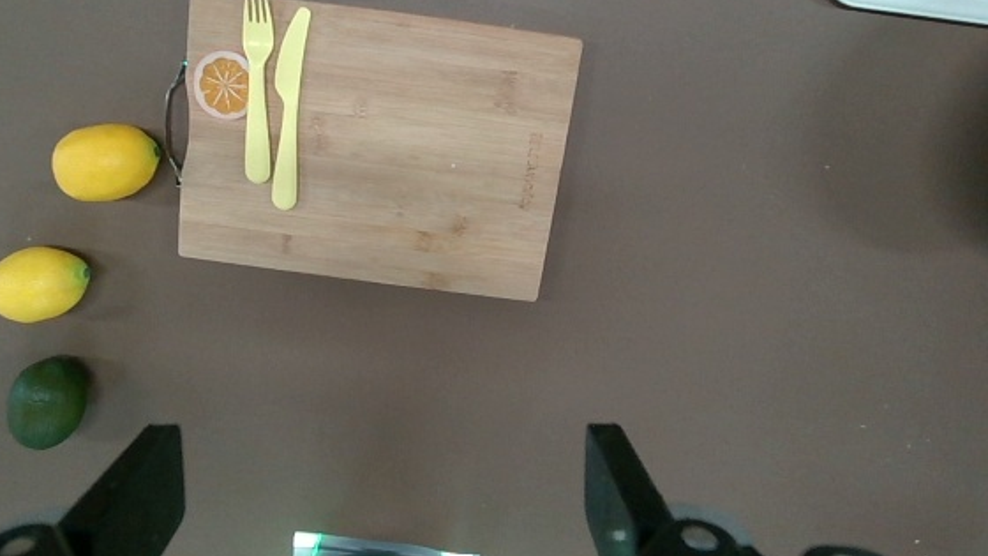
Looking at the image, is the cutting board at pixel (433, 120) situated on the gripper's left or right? right
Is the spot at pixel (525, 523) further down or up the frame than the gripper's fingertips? down
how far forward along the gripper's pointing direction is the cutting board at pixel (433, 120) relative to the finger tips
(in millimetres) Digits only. 434
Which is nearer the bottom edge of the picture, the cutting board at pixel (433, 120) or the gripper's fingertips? the gripper's fingertips
